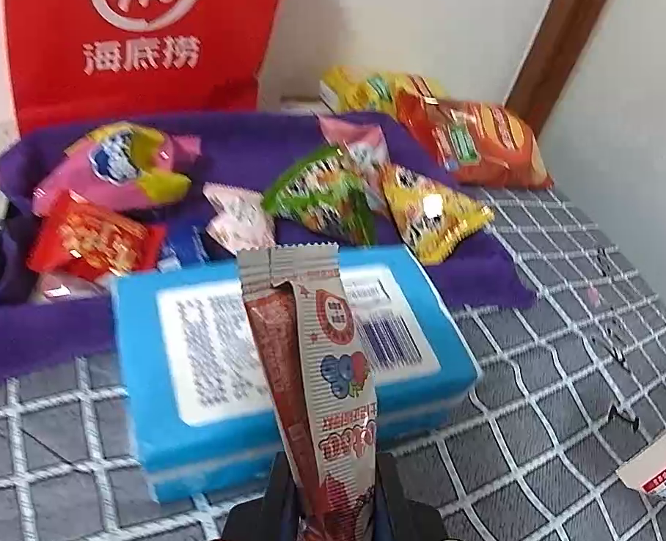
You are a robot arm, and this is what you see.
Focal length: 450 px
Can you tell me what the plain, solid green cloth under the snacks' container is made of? The cloth there isn't plain green; it's grey with a pattern of white crossing lines, and I can't tell its material.
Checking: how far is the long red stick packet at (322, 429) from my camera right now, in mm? 89
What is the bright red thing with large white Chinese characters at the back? It looks like a red Haidilao bag.
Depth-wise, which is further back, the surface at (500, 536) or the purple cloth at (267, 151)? purple cloth at (267, 151)
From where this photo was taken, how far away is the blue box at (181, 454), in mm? 143
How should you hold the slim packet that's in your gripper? Gently, without crushing it.
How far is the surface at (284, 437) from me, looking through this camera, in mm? 88
